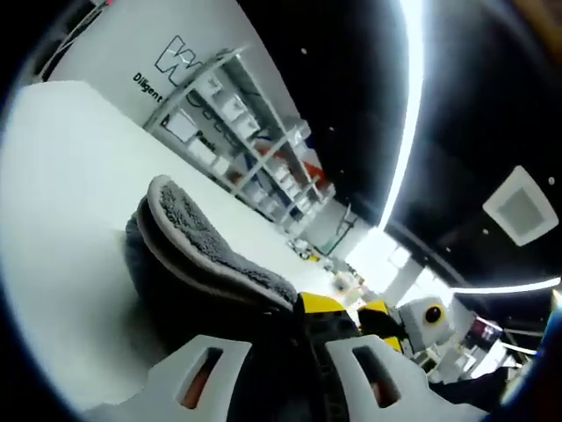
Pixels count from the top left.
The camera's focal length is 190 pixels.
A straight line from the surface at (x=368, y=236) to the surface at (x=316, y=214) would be 6.1 ft long.
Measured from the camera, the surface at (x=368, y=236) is 18.4 ft away.
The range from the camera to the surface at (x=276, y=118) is 7.7 ft.
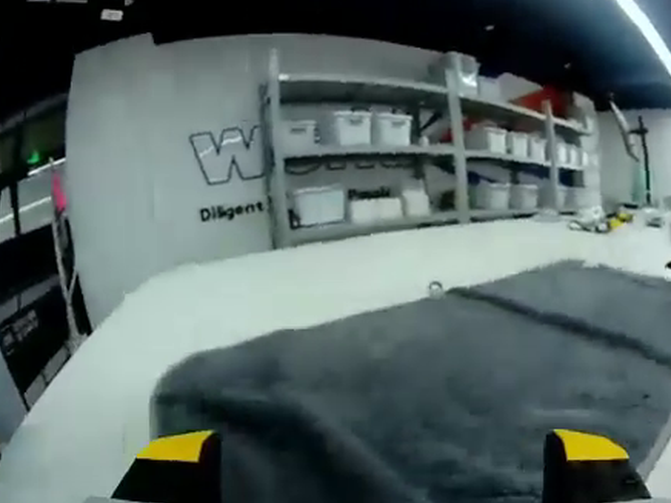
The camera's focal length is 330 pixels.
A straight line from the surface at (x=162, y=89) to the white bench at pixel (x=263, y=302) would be 8.7 ft long.
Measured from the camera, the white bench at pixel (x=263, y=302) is 1.6 ft away.
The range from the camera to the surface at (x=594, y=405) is 0.5 ft.
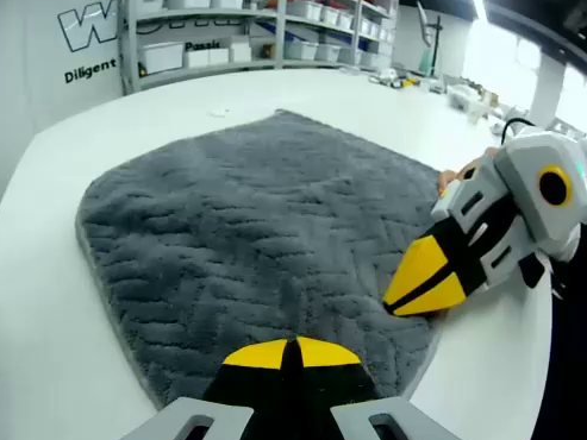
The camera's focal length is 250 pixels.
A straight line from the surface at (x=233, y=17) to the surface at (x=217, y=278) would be 10.5 ft long.
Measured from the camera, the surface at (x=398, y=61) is 15.1 ft away.
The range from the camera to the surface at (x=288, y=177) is 0.8 ft.
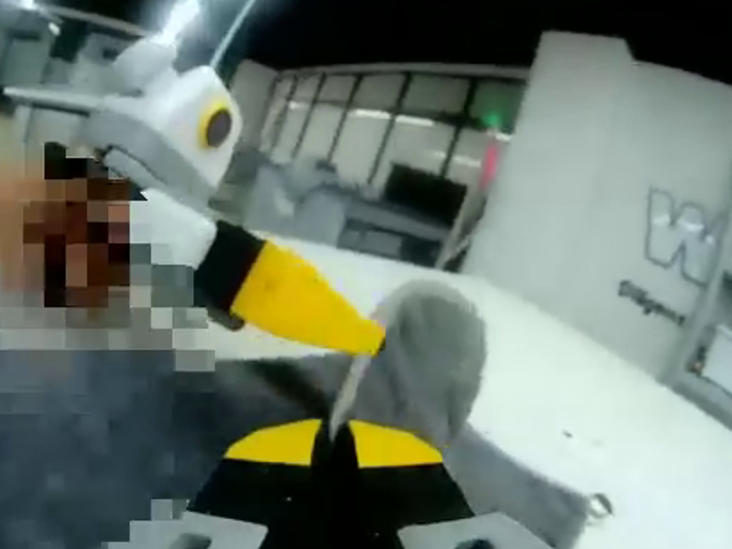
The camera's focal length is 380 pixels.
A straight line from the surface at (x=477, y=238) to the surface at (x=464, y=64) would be 7.1 ft long.
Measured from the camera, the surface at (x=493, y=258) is 8.3 ft away.
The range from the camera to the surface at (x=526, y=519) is 0.6 ft.
